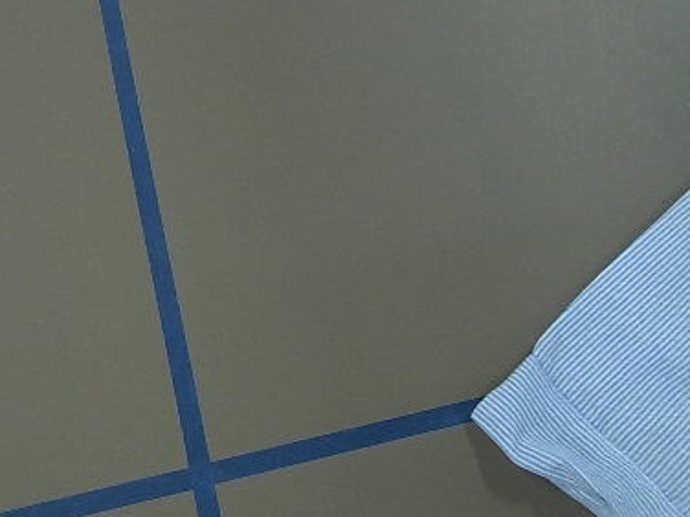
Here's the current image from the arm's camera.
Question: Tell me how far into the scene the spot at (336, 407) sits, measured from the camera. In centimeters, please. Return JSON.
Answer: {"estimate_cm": 40}

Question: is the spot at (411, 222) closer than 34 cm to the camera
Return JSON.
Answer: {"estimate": false}

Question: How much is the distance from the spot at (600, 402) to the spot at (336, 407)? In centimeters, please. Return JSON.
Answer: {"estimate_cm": 13}

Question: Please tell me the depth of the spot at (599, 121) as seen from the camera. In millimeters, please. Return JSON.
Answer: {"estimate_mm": 458}

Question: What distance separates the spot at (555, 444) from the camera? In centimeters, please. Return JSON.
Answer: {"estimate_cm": 40}

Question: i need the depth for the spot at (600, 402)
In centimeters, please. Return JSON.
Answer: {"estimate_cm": 41}

